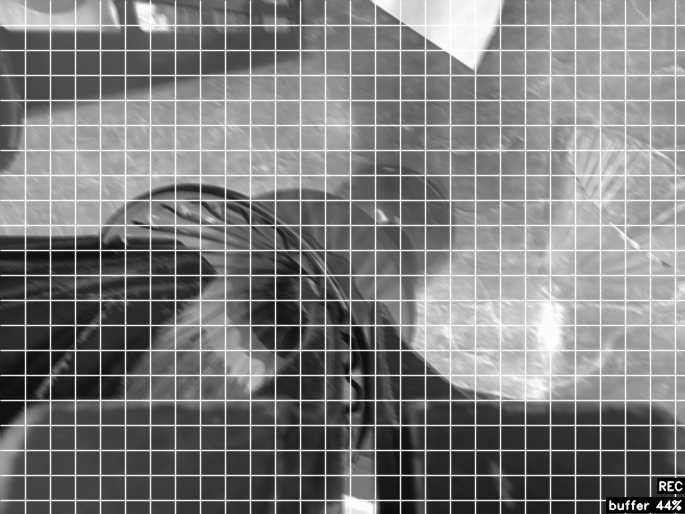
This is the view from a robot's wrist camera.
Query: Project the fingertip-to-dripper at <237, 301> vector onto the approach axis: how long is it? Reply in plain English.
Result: In the gripper's forward direction, the gap from the tips to the dripper at <237, 301> measures 1.0 in.
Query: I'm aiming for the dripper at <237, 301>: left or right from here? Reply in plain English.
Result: With respect to the fingers, the dripper at <237, 301> is located on the left.
